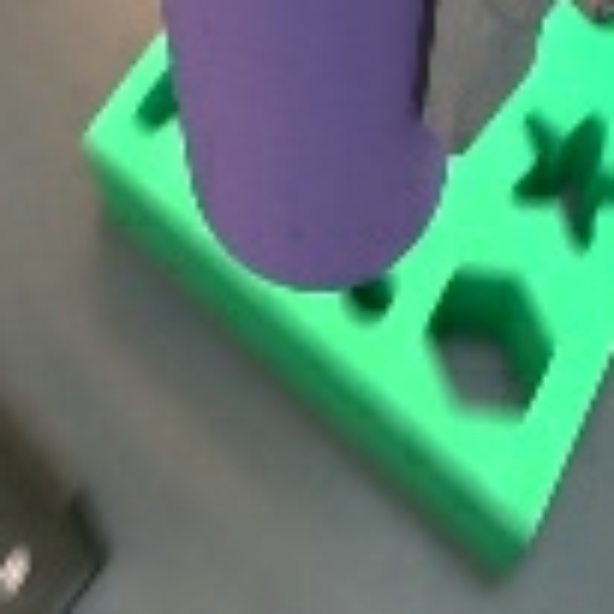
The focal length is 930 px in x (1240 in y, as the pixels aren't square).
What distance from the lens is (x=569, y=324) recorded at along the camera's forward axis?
0.39 m

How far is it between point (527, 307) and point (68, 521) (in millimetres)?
200

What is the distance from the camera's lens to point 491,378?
1.437 ft

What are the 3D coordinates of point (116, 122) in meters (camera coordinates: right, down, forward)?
(-0.087, -0.063, 0.418)

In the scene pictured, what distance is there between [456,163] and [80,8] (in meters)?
0.22

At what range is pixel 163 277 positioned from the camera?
1.473 feet

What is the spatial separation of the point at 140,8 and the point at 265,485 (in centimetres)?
20.9

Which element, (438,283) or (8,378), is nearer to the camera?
(438,283)

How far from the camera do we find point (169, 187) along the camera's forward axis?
407 mm

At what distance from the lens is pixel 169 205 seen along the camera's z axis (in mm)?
405

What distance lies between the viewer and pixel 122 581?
405 mm

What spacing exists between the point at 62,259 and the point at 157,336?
0.06 metres

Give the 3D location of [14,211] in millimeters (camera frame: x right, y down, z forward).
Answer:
(-144, -36, 457)

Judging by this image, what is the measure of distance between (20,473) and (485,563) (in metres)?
0.20

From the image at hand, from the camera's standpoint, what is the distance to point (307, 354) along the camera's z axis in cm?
40.0

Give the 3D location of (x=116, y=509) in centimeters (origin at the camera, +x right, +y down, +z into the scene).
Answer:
(-8.3, 6.5, 41.5)

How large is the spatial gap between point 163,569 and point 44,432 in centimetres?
7.2

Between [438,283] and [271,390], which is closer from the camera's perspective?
[438,283]

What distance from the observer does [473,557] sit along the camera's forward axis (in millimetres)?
414

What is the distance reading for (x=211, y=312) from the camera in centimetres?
44.4
